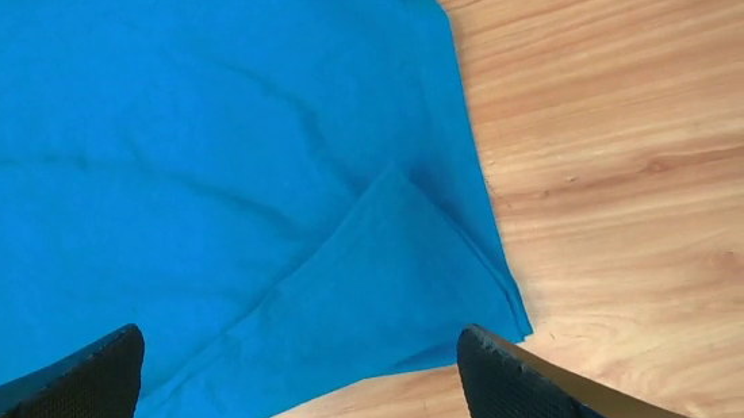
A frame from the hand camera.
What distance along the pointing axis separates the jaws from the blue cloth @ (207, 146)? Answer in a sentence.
Along the gripper's pointing direction, the blue cloth @ (207, 146) lies ahead of the fingertips by 19.8 centimeters.
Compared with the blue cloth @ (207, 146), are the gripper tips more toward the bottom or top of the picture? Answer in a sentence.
The gripper tips are closer to the bottom edge than the blue cloth @ (207, 146).
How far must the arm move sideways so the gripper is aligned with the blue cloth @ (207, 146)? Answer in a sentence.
Measured sideways from the fingers, the position of the blue cloth @ (207, 146) is 6.2 centimeters left.
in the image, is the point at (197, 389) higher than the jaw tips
No.
